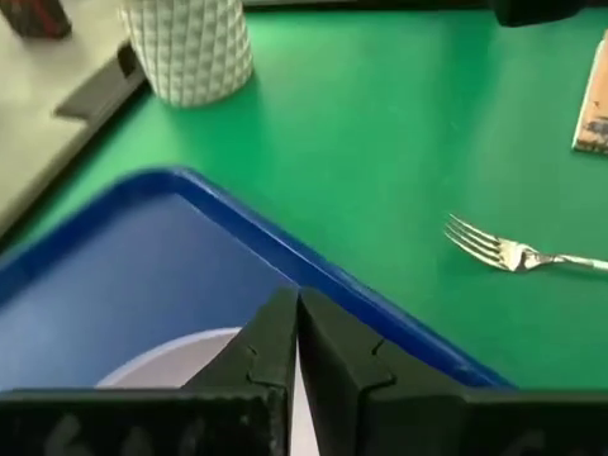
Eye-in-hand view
1. Is the fork rightward of where the gripper currently is?
Yes.
2. The fork — how far ahead of the fingertips along the approach axis?
0.176 m.
